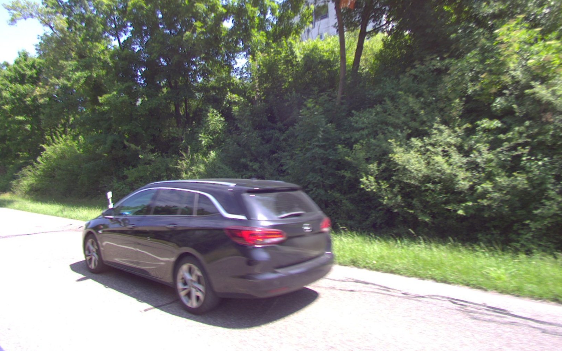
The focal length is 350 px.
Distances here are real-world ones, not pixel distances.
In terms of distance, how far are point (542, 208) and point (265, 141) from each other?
1072 centimetres

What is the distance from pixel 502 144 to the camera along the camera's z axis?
304 inches

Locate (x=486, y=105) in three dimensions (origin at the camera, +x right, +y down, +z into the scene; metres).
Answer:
(5.18, -1.73, 8.98)

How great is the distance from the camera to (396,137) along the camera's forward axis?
885cm

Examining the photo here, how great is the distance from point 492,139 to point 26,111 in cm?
4372

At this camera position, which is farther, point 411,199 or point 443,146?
point 411,199

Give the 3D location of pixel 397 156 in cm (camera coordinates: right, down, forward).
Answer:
(273, -42, 825)

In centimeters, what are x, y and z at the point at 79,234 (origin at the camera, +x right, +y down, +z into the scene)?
(-637, 182, 1060)

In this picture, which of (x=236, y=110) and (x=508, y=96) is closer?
(x=508, y=96)

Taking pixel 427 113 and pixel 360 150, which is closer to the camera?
pixel 427 113

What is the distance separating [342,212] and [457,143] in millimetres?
5853

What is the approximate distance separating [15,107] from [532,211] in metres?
41.1

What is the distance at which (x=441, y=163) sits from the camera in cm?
724

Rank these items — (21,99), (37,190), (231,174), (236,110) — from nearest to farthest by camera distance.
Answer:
(231,174) < (236,110) < (37,190) < (21,99)

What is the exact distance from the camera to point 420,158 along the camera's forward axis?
26.2 ft

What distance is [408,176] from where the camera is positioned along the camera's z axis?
26.2ft

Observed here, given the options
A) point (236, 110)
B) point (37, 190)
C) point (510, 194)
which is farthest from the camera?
point (37, 190)

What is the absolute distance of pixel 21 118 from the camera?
33.3 meters

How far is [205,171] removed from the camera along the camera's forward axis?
1508cm

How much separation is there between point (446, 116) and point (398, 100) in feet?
5.99

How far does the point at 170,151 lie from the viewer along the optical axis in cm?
2208

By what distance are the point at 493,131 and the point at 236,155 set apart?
10.2 metres

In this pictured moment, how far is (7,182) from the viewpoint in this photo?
3592cm
